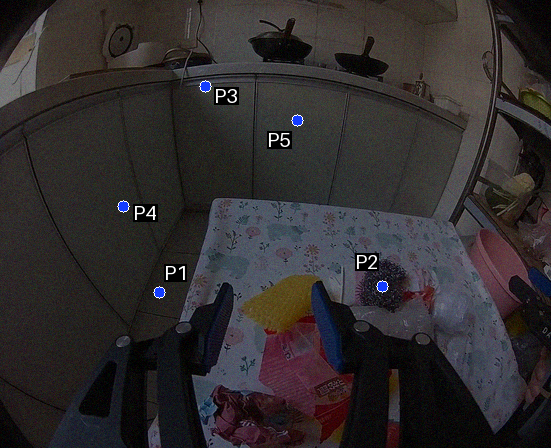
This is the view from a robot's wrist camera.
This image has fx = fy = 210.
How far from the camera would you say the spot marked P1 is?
~0.738 m.
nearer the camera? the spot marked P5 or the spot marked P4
The spot marked P4.
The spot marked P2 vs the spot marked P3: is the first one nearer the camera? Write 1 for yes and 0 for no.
1
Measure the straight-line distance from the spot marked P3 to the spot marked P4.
~0.597 m.
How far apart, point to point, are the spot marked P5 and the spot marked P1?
~0.922 m.
